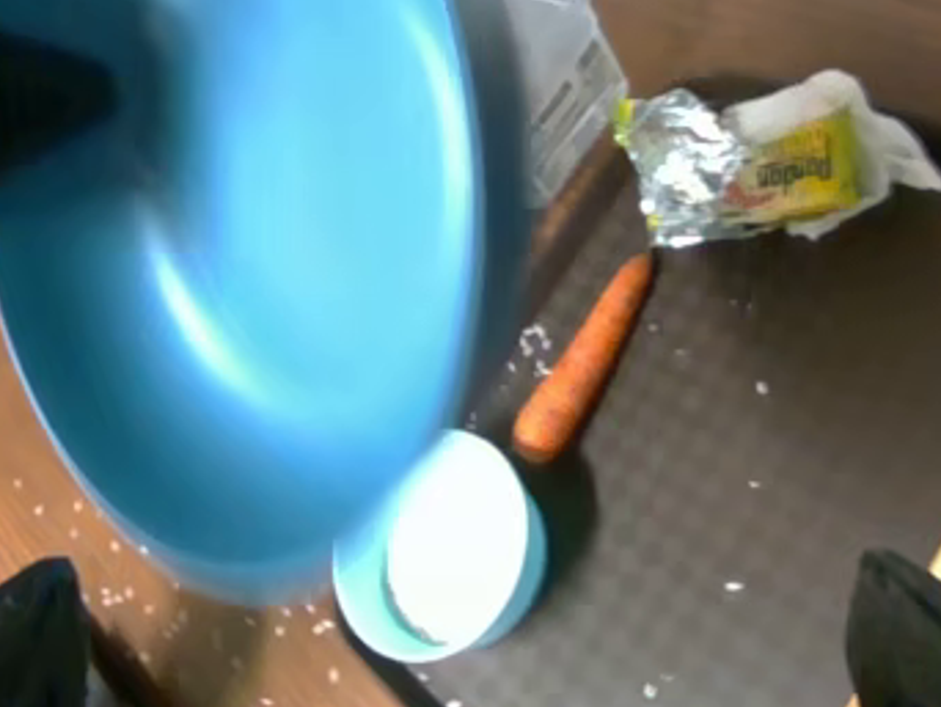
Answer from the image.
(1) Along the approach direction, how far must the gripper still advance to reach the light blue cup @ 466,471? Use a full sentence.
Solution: The forward offset of the light blue cup @ 466,471 from the gripper's fingertips along the gripper's axis is 341 mm.
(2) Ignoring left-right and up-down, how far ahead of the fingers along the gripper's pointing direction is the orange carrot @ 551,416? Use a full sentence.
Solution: The orange carrot @ 551,416 lies ahead of the gripper tips, along the gripper axis, by 345 mm.
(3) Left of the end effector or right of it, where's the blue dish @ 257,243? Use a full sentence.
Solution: Horizontally, the blue dish @ 257,243 is offset from the gripper to the left.
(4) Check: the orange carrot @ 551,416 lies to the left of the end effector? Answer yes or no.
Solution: no
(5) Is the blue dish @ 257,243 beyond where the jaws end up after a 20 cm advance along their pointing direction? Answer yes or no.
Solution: no
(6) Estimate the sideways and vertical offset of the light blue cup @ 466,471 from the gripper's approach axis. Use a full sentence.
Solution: In the gripper frame, pointing the fingers straight at the light blue cup @ 466,471 calls for a shift of 9 mm left and 220 mm down.
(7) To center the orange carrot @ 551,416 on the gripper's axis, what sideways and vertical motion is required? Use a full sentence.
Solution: Aligning the claw with the orange carrot @ 551,416 in the end effector's frame takes 37 mm right and 186 mm down.
